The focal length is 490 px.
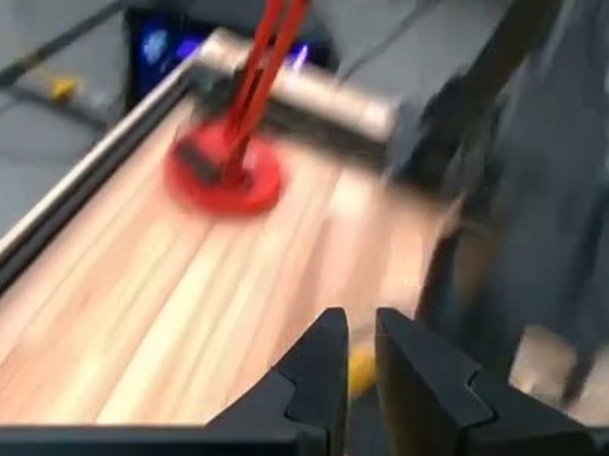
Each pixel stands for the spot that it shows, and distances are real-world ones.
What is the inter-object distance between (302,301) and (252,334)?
0.070 m

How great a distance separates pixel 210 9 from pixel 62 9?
1.612m

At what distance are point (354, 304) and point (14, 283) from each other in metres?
0.341

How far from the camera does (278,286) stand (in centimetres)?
53.5

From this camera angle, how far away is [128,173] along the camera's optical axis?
0.592 metres

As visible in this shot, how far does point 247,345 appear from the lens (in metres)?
0.477

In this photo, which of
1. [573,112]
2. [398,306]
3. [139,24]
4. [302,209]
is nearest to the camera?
[573,112]

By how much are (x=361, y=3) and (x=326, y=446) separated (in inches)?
143.83

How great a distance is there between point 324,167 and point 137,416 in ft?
1.367

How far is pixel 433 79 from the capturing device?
290.5 centimetres

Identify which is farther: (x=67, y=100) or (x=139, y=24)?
(x=67, y=100)

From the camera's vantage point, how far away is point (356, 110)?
2.650 feet

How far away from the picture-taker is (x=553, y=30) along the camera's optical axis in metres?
0.283

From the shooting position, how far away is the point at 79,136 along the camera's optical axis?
6.166ft

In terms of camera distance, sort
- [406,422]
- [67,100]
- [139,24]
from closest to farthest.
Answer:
[406,422] → [139,24] → [67,100]

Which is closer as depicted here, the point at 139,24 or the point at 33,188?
the point at 139,24

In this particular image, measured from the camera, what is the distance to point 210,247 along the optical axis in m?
0.547

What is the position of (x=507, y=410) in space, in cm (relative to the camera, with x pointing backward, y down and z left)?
(-6.1, 2.3, -2.6)

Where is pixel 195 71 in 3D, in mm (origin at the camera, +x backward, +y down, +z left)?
(-740, -232, 162)

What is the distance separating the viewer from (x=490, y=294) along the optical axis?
0.623 feet

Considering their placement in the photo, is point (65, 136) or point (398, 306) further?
point (65, 136)

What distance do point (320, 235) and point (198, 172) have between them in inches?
6.44

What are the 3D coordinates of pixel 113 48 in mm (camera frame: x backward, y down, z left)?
(-2344, -840, 892)
